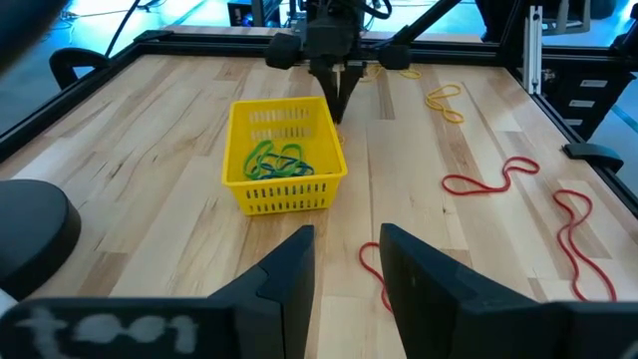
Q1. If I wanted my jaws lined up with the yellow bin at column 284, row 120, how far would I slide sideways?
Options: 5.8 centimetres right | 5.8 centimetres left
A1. 5.8 centimetres left

